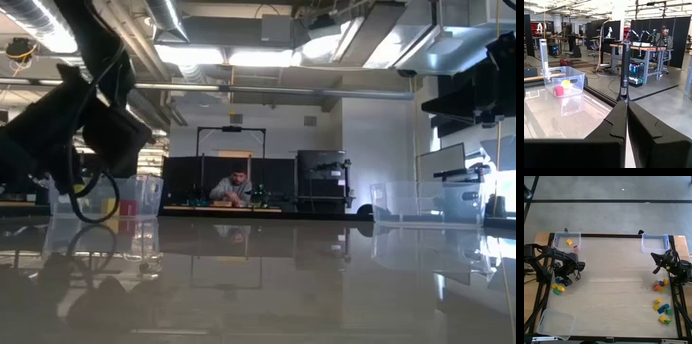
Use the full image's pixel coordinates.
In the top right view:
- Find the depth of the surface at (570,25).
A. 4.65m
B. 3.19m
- A.
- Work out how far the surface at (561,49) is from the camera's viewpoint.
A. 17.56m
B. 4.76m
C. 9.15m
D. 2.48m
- B.
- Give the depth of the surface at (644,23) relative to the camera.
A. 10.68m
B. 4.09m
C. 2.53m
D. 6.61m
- B.
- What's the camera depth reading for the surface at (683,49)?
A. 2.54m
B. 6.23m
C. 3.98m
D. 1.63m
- C.
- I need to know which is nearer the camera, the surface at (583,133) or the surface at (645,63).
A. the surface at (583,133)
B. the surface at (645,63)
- A.
